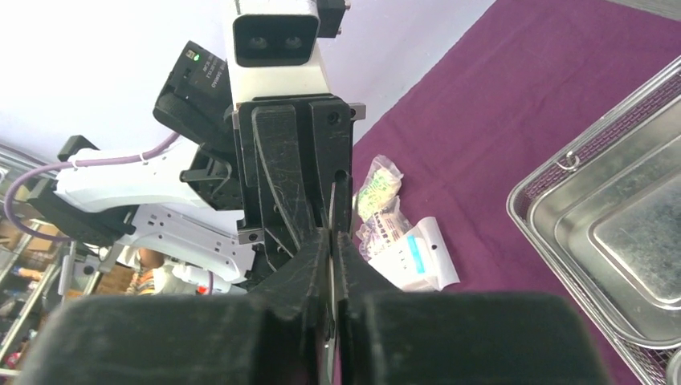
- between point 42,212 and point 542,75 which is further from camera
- Point 542,75.
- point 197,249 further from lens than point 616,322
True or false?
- True.
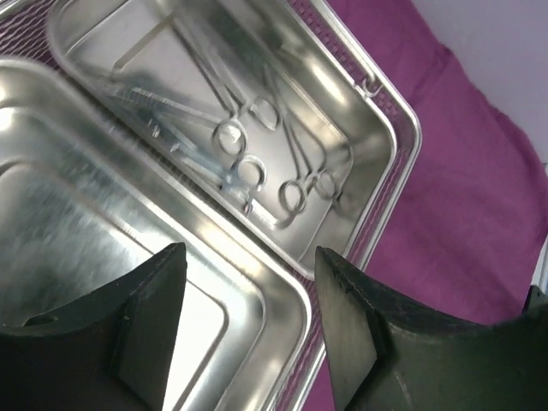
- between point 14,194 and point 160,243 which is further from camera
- Point 160,243.
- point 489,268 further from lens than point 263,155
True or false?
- True.
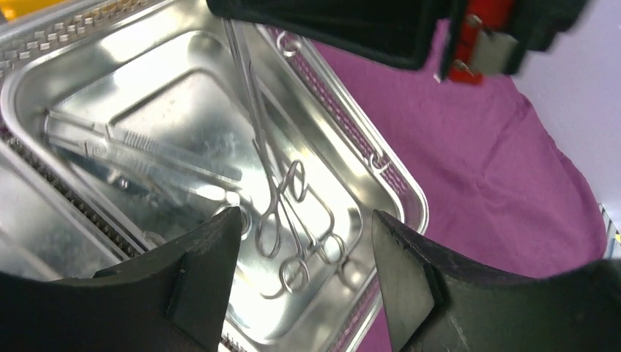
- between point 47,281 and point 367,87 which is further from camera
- Point 367,87.
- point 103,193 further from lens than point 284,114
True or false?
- False.
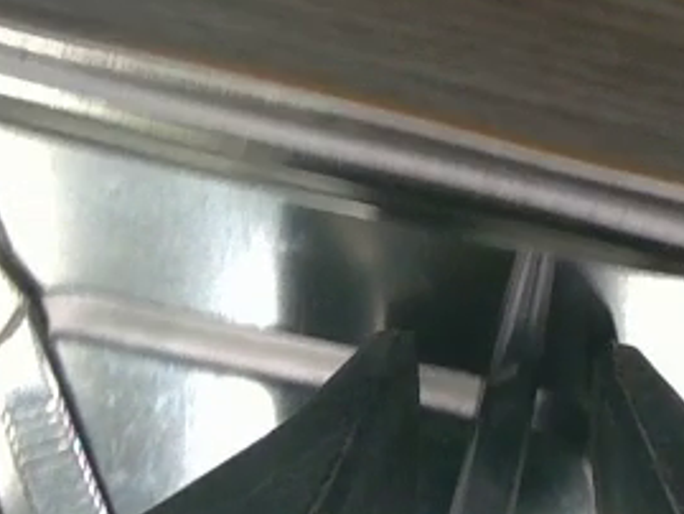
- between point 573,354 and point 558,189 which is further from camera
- Point 573,354.
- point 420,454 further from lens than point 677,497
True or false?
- True.
